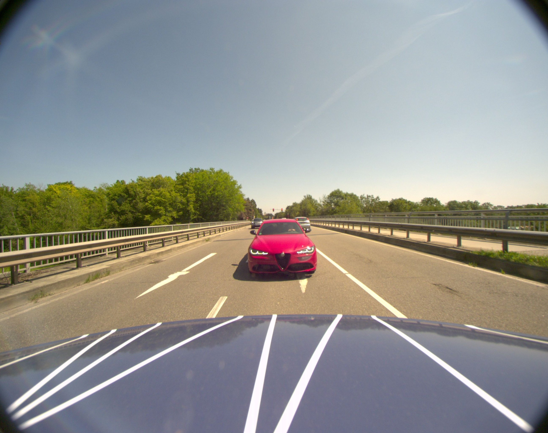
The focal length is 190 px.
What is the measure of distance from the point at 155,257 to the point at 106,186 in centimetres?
7917

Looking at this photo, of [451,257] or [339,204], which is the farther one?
[339,204]

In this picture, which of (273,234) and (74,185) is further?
(74,185)

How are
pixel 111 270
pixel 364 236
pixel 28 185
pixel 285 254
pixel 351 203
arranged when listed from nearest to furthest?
pixel 285 254 < pixel 111 270 < pixel 364 236 < pixel 351 203 < pixel 28 185

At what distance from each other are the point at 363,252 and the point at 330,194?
159 ft

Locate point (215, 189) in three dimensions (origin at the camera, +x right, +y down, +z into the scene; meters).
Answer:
(-13.98, -6.72, 45.27)

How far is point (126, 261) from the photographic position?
6932mm

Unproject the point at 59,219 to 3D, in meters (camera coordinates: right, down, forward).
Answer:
(-36.90, 0.12, 32.96)

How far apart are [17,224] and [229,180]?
41497mm

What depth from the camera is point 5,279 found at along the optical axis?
13.1 ft

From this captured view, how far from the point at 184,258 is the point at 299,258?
5.76m

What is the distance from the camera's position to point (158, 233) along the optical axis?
10.4m

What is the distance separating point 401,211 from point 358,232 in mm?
55250

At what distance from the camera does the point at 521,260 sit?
5102 millimetres

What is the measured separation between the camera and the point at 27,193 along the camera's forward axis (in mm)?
49383

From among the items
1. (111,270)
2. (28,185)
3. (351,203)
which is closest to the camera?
(111,270)

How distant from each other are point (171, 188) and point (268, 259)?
40093 mm

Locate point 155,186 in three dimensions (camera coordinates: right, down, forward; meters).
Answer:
(-23.73, -6.31, 38.17)

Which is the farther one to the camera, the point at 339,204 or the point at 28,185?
the point at 28,185

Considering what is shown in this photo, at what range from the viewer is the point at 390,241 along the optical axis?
378 inches

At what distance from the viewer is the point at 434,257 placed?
22.4 feet

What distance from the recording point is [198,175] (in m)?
43.0

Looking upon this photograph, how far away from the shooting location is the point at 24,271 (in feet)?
13.3
